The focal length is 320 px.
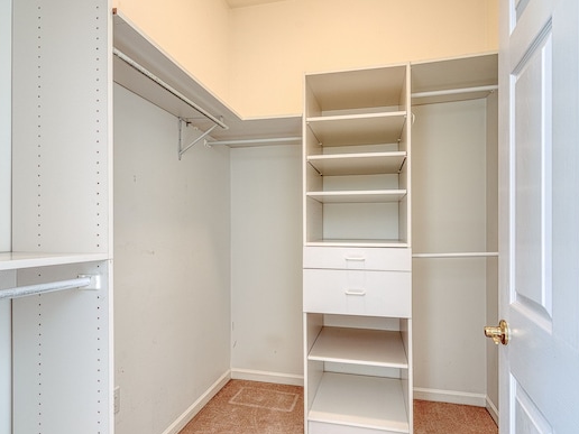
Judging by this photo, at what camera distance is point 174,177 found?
75.1 inches

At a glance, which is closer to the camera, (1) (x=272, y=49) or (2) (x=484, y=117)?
(2) (x=484, y=117)

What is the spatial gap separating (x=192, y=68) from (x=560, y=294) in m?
2.16

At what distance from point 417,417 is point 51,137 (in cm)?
230

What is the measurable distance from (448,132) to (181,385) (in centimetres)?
234

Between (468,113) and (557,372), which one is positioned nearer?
(557,372)

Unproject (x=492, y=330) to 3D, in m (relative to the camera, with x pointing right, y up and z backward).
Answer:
(0.53, -0.30, -0.80)

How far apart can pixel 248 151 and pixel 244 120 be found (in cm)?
61

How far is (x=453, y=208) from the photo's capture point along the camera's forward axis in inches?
84.0

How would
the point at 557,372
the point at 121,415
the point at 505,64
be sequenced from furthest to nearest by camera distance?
the point at 121,415
the point at 505,64
the point at 557,372

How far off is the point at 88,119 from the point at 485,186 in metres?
2.18

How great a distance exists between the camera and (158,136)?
179 centimetres

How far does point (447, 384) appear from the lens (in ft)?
6.90

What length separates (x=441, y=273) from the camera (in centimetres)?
214

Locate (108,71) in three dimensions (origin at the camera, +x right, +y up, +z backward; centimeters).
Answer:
(-48, 39, -91)

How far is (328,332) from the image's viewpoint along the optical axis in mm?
2194

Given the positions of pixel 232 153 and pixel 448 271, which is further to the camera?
pixel 232 153

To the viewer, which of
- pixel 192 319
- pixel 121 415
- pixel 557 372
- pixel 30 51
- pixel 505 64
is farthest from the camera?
pixel 192 319

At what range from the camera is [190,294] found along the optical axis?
2024 mm

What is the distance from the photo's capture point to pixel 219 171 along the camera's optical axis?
241 cm

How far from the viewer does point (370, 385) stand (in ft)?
6.83

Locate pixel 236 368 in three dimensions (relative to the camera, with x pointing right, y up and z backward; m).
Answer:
(-0.41, -1.20, -2.51)

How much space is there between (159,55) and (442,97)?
164 centimetres
